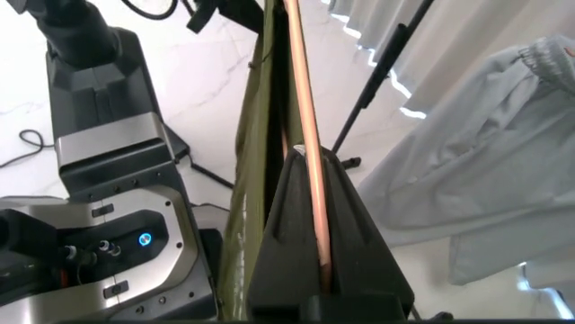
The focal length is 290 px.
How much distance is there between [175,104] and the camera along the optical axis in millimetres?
1368

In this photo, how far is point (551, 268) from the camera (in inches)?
44.85

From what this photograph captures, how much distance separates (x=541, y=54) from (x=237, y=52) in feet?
4.736

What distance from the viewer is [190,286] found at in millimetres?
361

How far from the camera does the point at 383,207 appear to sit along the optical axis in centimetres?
76.4

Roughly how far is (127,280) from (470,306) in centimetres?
126.9

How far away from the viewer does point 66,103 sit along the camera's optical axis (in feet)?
1.457

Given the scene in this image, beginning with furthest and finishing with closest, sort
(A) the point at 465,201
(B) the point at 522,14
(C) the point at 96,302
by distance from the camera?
(B) the point at 522,14 → (A) the point at 465,201 → (C) the point at 96,302

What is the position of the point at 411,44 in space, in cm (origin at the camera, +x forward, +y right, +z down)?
(157.7, 68.9, -63.3)

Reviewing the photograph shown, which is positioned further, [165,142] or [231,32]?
[231,32]

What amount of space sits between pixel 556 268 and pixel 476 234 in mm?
699

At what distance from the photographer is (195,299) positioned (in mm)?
355

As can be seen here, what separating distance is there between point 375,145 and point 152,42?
1290 mm

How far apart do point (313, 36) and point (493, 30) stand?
0.971 metres

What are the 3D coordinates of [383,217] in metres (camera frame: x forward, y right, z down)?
(0.809, 0.275, 0.159)

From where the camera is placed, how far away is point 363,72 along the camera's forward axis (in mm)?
1722

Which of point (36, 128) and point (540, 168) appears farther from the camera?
point (36, 128)

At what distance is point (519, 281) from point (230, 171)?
1.311 m

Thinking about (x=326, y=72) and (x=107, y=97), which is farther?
(x=326, y=72)

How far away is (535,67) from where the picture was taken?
0.386 metres

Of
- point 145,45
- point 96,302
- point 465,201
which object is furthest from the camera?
point 145,45

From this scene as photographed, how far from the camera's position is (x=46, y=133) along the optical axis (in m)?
1.127

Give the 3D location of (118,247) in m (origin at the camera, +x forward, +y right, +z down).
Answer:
(0.375, -0.218, 0.114)
